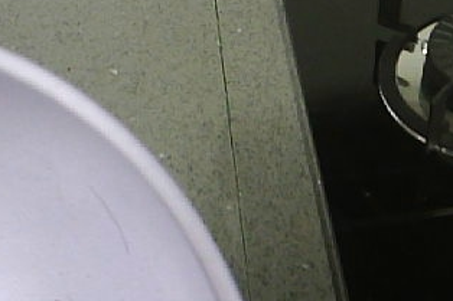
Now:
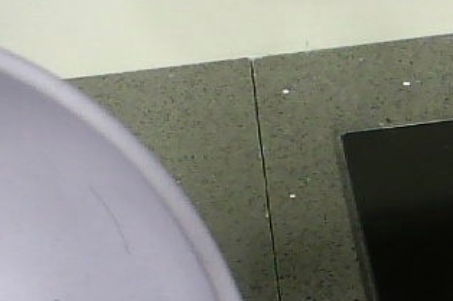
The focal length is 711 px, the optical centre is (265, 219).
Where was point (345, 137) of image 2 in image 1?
out of view
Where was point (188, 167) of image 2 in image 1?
[155, 13]
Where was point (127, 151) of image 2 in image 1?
moved
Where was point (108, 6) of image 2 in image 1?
out of view
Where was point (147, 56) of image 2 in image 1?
out of view
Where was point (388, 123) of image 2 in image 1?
out of view
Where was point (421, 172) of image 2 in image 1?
[342, 7]
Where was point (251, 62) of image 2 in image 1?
out of view
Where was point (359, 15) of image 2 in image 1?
out of view
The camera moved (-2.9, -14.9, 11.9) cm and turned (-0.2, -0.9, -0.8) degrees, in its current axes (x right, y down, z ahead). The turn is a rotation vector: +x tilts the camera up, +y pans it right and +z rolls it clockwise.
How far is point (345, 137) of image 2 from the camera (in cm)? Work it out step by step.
Match in image 1: out of view, so can't triangulate
Estimated depth ≈ 51.3 cm
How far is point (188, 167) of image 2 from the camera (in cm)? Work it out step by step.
Match in image 1: (155, 13)
Lens distortion: small
Corrected for the turn = (155, 13) rotated by (0.2, 0.9, 0.8) degrees = (169, 9)
Parallax in y = 9 − 167 = -158 px
Pixels from centre = 9 − 219 = -210 px
Depth = (focal length × move down − pixels from centre × move ahead) / parallax = (711 × (-14.9) − (-210) × 11.9) / (-158) = (-10593.9 − (-2499)) / (-158) = -8094.9 / (-158) = 51.2 cm
